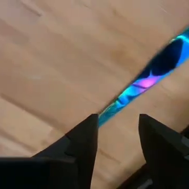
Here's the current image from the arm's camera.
The lateral offset of the iridescent knife at 176,44 from the gripper fingertips is 46 millimeters to the right.
In end-effector coordinates, the vertical delta from the gripper's pointing axis to the iridescent knife at 176,44 is 45 millimeters up.
The gripper's remaining advance to be level with the iridescent knife at 176,44 is 51 millimeters.
